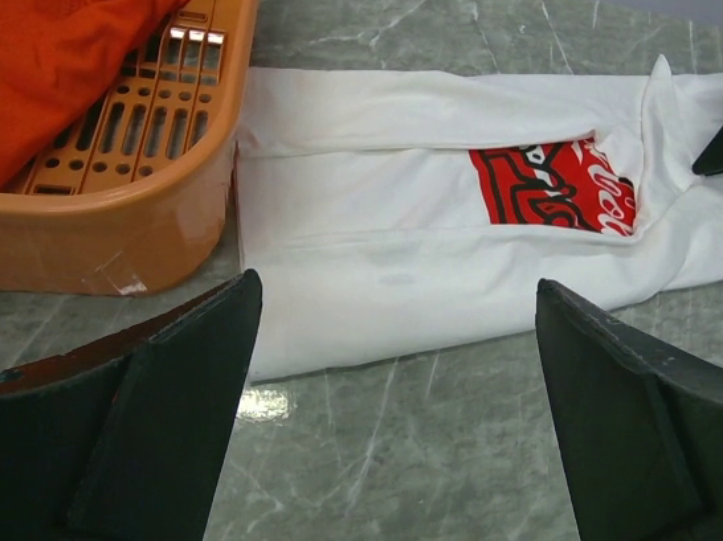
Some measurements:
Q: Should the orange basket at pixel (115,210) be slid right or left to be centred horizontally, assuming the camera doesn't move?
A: Right
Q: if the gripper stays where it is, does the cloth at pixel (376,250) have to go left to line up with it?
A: Nope
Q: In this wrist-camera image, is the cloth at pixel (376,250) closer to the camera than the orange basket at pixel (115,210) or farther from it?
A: Farther
